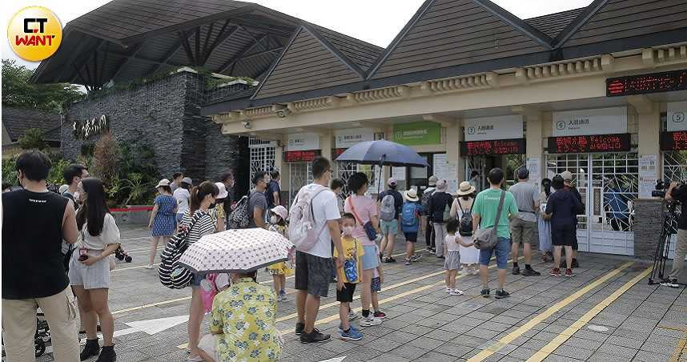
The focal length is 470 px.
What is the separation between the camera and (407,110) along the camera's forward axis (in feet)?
41.1

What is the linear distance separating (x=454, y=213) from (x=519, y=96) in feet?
14.3

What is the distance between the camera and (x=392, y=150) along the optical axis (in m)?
6.92

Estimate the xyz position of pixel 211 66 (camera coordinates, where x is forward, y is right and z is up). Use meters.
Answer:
(29.20, -8.25, 7.20)

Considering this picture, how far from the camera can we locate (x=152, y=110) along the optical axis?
68.7ft

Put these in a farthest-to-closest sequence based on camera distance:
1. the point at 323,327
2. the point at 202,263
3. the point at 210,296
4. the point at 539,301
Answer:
the point at 539,301, the point at 323,327, the point at 210,296, the point at 202,263

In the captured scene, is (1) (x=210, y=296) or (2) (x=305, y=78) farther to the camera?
(2) (x=305, y=78)

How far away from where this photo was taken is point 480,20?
39.7 ft

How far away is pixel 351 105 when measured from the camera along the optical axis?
44.7 feet

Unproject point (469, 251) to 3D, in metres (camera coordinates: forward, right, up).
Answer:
(7.96, 2.15, -1.20)

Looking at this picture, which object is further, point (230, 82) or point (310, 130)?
point (230, 82)

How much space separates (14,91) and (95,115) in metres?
24.2

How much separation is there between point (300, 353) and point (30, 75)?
1977 inches

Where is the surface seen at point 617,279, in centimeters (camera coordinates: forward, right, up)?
(779, 458, -165)

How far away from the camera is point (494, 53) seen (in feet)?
37.3

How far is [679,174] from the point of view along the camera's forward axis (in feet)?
31.7

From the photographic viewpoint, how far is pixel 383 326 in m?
5.32

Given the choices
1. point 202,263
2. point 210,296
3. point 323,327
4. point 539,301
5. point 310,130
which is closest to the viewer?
point 202,263

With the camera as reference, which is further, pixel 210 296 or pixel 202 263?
pixel 210 296

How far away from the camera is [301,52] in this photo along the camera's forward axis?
659 inches

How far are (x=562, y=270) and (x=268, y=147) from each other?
1242 cm

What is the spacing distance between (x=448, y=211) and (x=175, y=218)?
532 centimetres

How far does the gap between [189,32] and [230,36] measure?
3656mm
